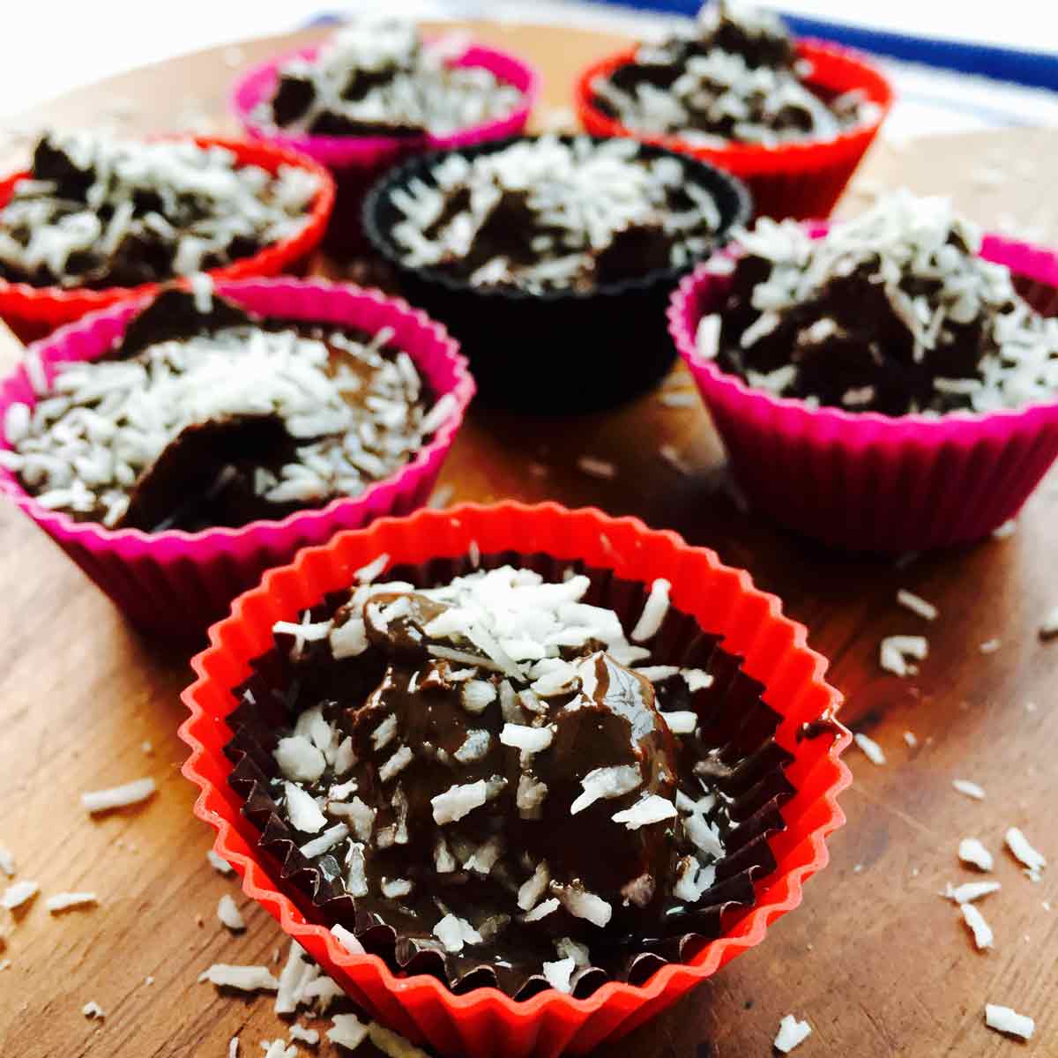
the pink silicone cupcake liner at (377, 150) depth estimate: 37.1 cm.
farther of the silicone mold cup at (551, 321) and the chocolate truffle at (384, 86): The chocolate truffle.
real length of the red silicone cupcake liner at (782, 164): 6.3 cm.
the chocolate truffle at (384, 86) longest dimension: 5.4 cm.
